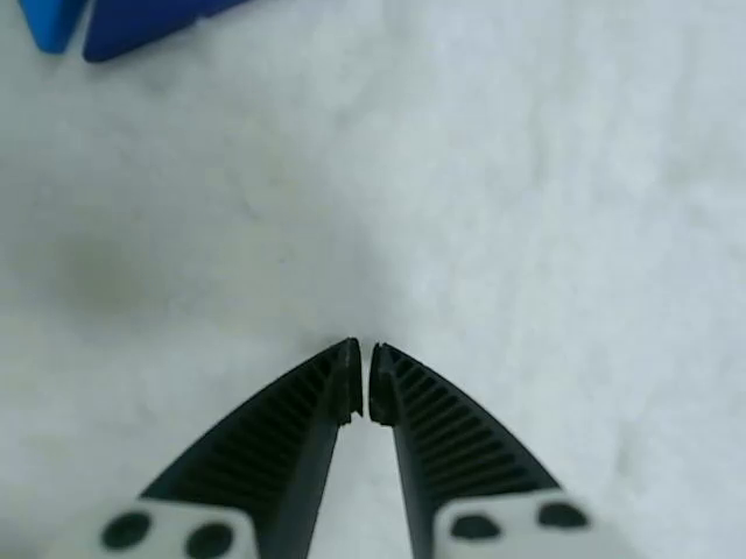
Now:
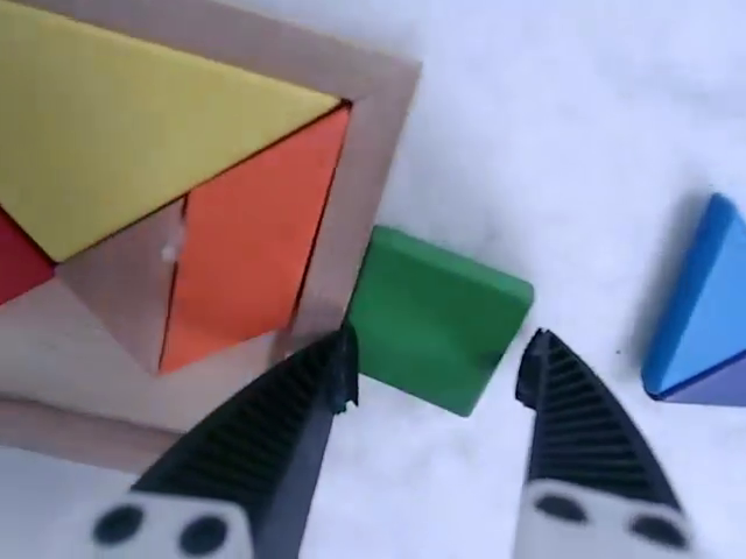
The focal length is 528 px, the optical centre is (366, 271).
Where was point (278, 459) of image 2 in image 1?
on the gripper
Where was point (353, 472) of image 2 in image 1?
out of view
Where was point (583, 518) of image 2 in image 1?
on the gripper
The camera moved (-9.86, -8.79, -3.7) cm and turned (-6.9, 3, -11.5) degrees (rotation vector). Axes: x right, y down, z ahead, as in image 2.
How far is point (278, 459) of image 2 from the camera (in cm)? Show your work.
In image 1: it moves with the camera, so can't triangulate
Depth by eye ≈ 8.9 cm
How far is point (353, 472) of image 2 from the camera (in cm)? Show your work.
In image 1: out of view, so can't triangulate
Depth by eye ≈ 15.6 cm
